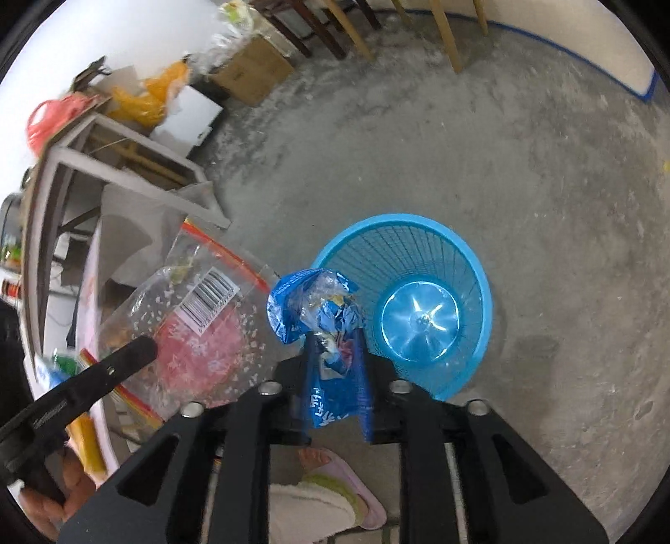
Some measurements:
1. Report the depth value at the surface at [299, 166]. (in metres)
0.749 metres.
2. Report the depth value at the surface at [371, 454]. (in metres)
0.460 metres.
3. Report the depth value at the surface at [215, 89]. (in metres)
1.066 metres.
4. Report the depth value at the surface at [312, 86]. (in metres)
0.836 metres.
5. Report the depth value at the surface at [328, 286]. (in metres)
0.135 metres.
